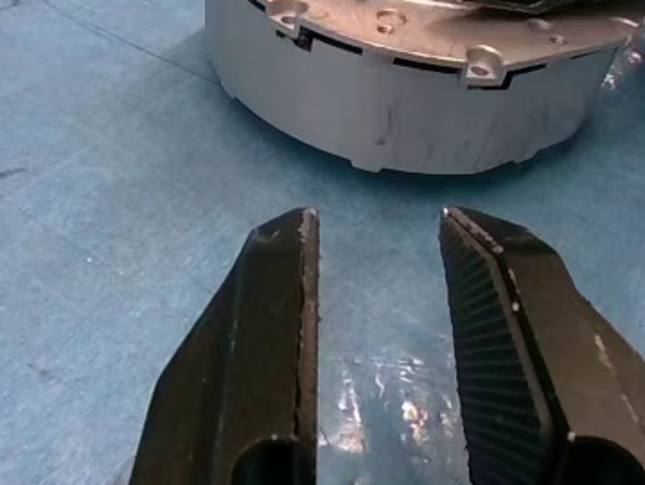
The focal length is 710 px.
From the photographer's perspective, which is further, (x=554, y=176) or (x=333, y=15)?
(x=554, y=176)

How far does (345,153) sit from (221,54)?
0.035 m

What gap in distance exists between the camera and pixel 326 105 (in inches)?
5.25

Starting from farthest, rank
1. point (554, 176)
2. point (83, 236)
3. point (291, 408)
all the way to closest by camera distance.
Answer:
point (554, 176)
point (83, 236)
point (291, 408)

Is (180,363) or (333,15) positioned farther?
(333,15)

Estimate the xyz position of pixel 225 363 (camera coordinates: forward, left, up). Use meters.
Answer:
(0.069, 0.009, -0.012)

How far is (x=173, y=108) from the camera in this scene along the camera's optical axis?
158 millimetres

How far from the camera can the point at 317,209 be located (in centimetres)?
14.3

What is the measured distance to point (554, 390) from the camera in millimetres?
66

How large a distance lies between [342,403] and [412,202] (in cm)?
5.1

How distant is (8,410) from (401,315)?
6.4 cm

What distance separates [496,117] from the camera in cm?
13.2

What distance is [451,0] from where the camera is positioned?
0.128 metres

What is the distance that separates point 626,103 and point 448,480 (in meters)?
0.124

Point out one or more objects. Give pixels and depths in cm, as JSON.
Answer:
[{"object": "housing", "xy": [392, 87], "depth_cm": 12.6}]

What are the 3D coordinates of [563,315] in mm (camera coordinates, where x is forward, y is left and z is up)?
(73, -25, -7)

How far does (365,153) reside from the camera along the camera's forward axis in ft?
0.455

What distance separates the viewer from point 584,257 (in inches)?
5.59
